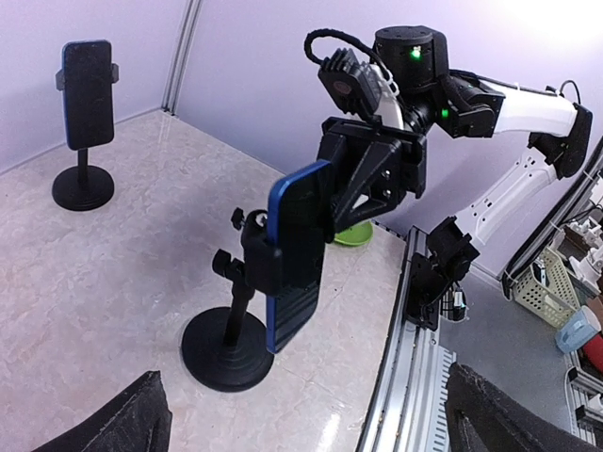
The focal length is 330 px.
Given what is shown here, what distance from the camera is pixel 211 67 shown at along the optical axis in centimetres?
76.6

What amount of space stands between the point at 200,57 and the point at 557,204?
95.5 cm

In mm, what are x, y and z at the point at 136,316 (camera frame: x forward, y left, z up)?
(363, 204, -111)

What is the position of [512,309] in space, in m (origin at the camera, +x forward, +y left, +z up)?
(0.669, -0.500, -0.198)

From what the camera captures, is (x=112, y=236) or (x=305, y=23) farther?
(x=305, y=23)

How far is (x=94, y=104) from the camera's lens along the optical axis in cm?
36.2

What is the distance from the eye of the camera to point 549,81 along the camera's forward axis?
0.512m

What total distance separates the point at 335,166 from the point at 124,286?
311 millimetres

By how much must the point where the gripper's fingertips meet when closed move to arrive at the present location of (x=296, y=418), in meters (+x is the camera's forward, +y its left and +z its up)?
(0.247, 0.008, -0.171)

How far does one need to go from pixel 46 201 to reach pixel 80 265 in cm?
15.5

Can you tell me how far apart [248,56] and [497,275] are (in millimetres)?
826

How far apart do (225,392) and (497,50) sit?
75.3 cm

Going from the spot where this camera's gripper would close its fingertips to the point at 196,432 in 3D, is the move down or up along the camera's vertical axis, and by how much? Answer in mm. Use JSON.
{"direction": "down", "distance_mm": 164}

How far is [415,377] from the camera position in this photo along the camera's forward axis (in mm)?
440

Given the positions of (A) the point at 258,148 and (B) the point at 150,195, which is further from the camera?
(A) the point at 258,148

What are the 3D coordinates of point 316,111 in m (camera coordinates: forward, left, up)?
(0.736, -0.031, 0.264)

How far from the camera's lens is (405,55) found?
0.272 meters

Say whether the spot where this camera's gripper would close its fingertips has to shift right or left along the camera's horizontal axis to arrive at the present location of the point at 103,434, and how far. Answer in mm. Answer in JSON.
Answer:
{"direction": "left", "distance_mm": 48}

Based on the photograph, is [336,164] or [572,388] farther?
[572,388]

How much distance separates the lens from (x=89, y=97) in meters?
0.352

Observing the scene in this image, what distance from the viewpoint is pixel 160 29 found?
647 millimetres

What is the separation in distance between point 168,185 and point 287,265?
1.458ft

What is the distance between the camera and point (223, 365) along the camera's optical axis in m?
0.347

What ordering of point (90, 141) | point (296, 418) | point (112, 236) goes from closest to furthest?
point (296, 418), point (90, 141), point (112, 236)

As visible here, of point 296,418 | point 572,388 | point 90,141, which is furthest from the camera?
point 572,388

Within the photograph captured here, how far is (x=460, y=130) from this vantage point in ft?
1.038

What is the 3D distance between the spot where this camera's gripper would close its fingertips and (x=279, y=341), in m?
0.162
